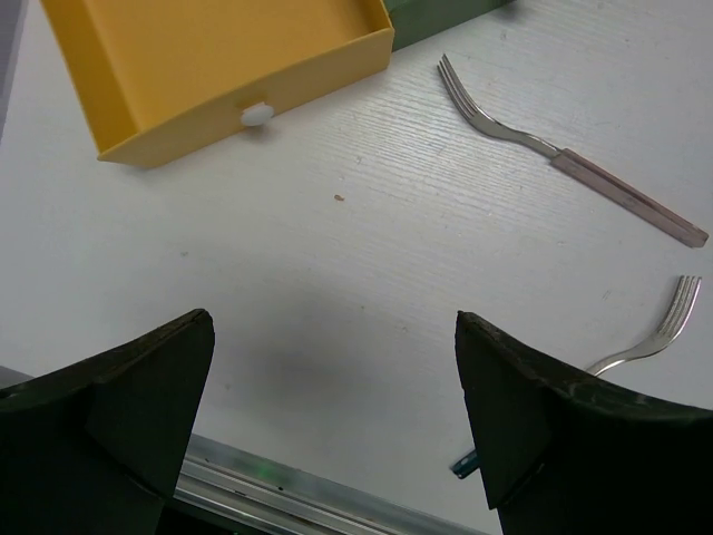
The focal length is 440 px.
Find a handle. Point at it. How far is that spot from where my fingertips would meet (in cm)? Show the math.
Where the fingertips would meet: at (332, 321), depth ≈ 14.9 cm
Handle: at (575, 166), depth ≈ 29.2 cm
Ahead = object depth - fingertip depth = 29.2 - 14.9 = 14.3 cm
Right of the fingertips ≈ 15.8 cm
Down from the fingertips ≈ -8.7 cm
Distance = √(ahead² + right² + down²) = √(14.3² + 15.8² + (-8.7)²) = 23.0 cm
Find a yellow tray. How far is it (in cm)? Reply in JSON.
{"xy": [167, 73], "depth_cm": 30.4}
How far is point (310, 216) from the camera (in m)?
0.312
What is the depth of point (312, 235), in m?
0.313
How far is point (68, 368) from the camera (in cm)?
9.5
